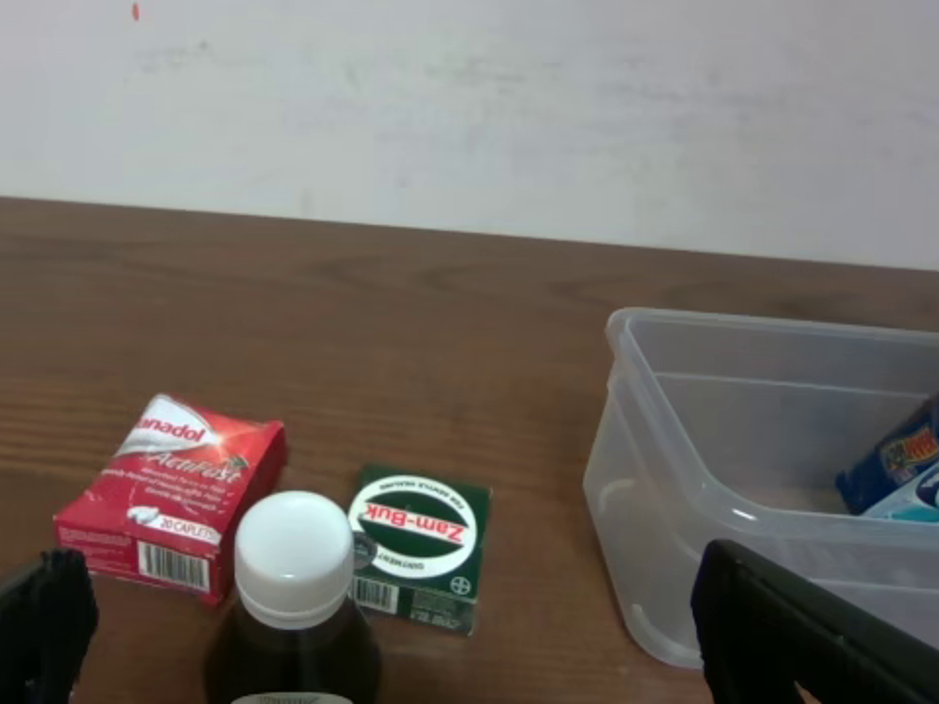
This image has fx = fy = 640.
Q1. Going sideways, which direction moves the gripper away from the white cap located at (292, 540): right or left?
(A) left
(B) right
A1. (B)

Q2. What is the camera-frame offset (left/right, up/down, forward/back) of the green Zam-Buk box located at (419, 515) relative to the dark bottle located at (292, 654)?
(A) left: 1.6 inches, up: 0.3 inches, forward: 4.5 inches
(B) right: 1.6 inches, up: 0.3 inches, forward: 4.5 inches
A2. (B)

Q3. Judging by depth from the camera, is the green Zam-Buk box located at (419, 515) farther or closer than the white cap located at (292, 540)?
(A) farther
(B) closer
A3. (A)

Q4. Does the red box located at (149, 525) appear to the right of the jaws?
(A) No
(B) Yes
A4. (A)

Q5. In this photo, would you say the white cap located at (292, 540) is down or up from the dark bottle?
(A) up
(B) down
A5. (A)

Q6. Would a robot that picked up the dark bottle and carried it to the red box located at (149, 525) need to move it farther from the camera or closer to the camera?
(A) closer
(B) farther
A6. (B)

